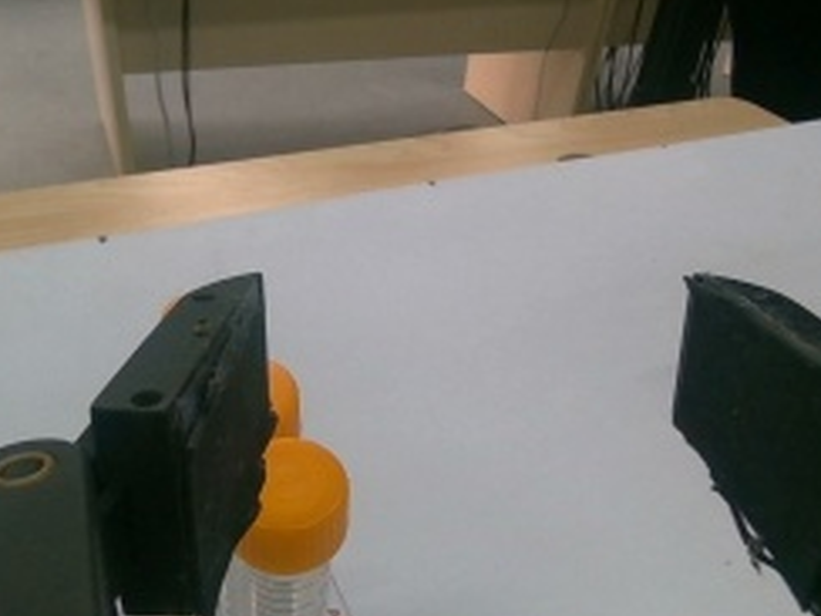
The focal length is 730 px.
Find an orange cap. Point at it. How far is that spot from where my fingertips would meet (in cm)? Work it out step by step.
Where the fingertips would meet: pixel (464, 329), depth ≈ 11.2 cm
Orange cap: pixel (294, 540), depth ≈ 11.6 cm
Ahead = object depth - fingertip depth = 11.6 - 11.2 = 0.4 cm
Right of the fingertips ≈ -2.7 cm
Down from the fingertips ≈ 3.3 cm
Total distance = √(ahead² + right² + down²) = √(0.4² + (-2.7)² + 3.3²) = 4.3 cm
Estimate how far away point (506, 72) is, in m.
2.100
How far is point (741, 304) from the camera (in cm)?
9.1
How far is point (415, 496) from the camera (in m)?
0.271
